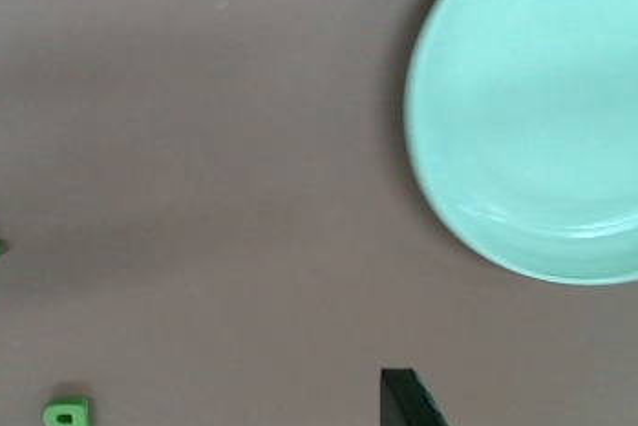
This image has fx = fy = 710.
Tell me the sideways distance I'd have to cover to line up with the green plate at column 602, row 95.
[1] right: 20.8cm [2] left: 20.8cm
=> [1] right: 20.8cm
Depth of the green plate at column 602, row 95 from the viewer?
[1] 10.9cm [2] 35.7cm [3] 19.8cm [4] 6.1cm
=> [2] 35.7cm
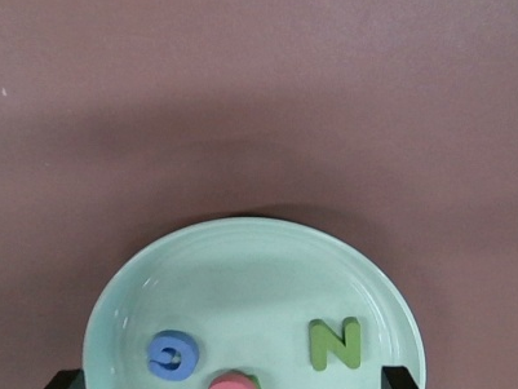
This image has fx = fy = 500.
Depth of the green plate at column 239, row 282 from the viewer?
[1] 29.7cm [2] 51.4cm [3] 17.2cm [4] 88.9cm
=> [1] 29.7cm
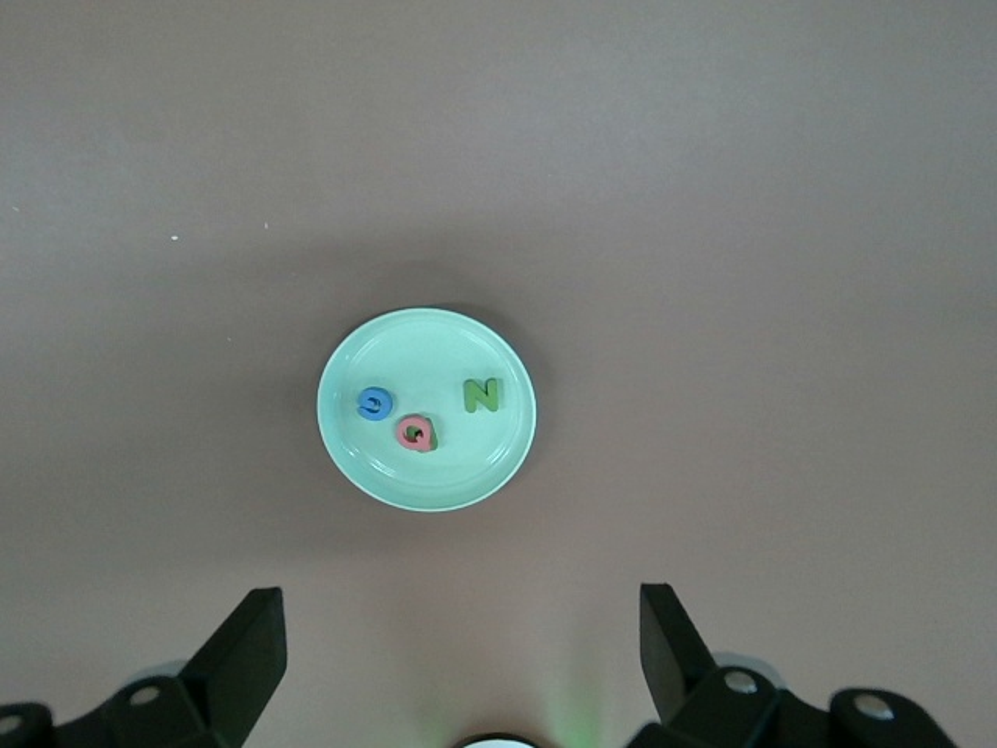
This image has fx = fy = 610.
Depth of the green plate at column 430, row 357 from the viewer?
[1] 31.3cm [2] 55.3cm
=> [2] 55.3cm
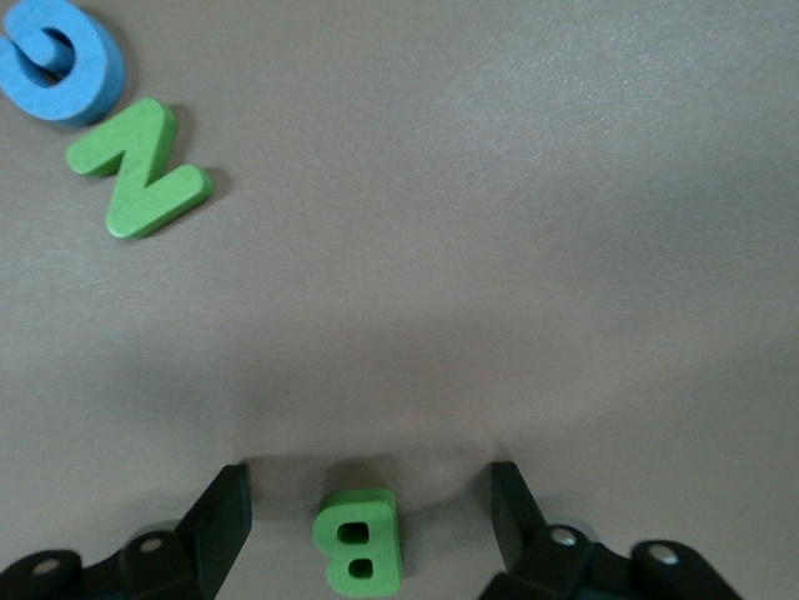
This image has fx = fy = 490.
Depth of the small green letter at column 356, row 531 from the viewer?
[1] 14.8cm [2] 27.5cm
=> [1] 14.8cm
